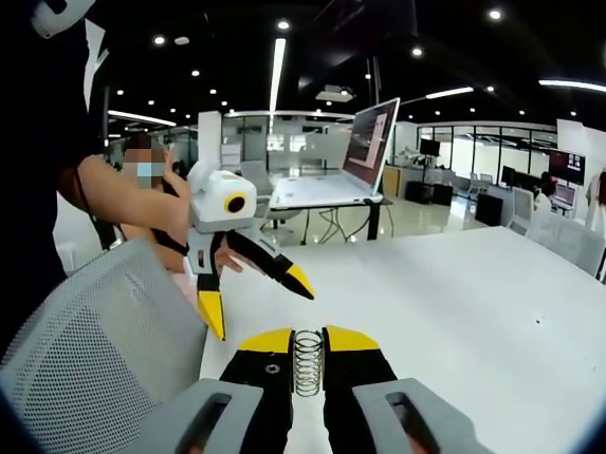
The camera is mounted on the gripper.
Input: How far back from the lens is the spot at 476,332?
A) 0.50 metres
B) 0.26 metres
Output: B
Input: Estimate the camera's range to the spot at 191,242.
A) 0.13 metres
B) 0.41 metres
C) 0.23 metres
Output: C
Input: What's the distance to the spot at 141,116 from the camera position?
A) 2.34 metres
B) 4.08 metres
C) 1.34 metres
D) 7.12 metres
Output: B
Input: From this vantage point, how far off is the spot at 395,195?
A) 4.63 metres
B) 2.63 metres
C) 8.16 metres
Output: A
